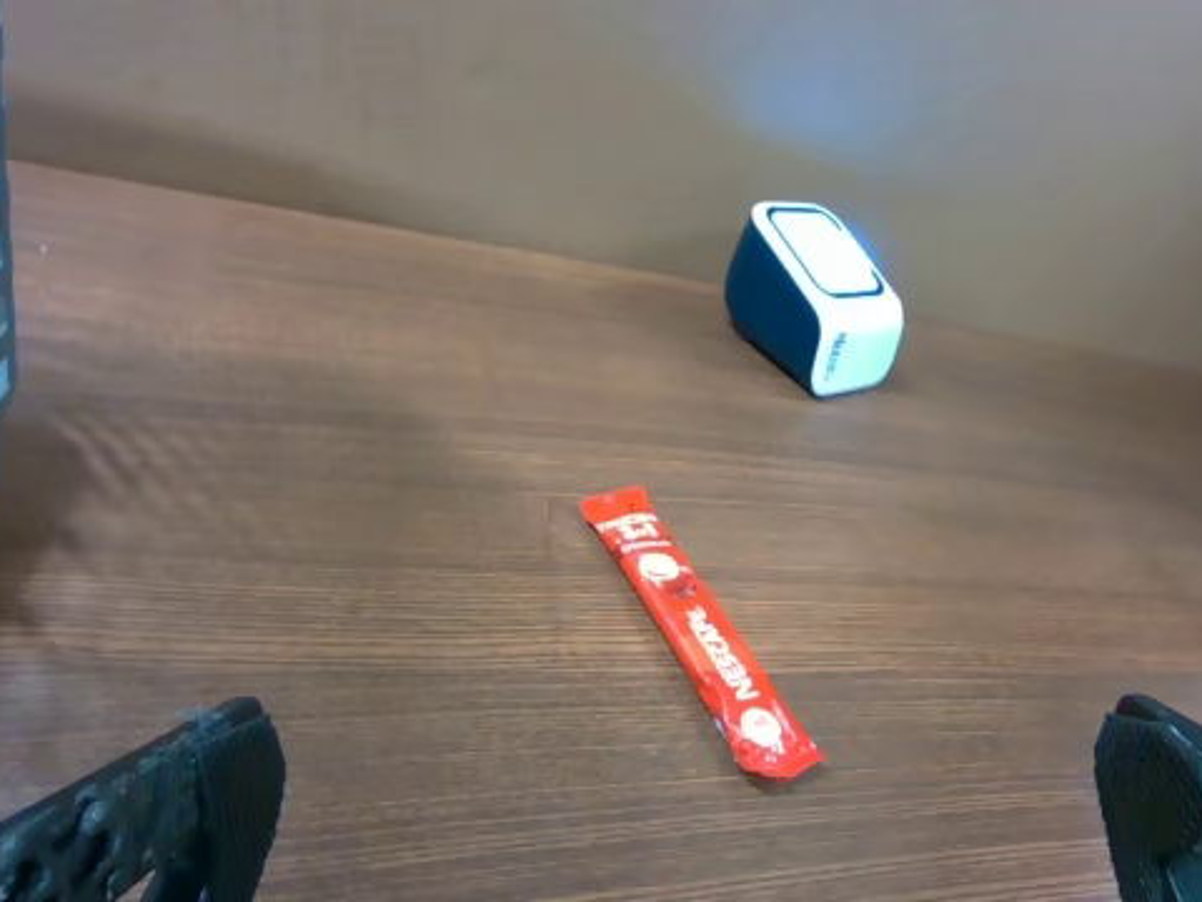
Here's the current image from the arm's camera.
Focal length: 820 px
[request] Measure the width of the scanner located at x=815, y=299 from the image. No need to be exact. Say it as you would aloud.
[reply] Fourteen centimetres
[request] Can you tell how far the scanner located at x=815, y=299 is from the camera? No need to be exact. Say it as you would aloud.
[reply] Fifty-two centimetres
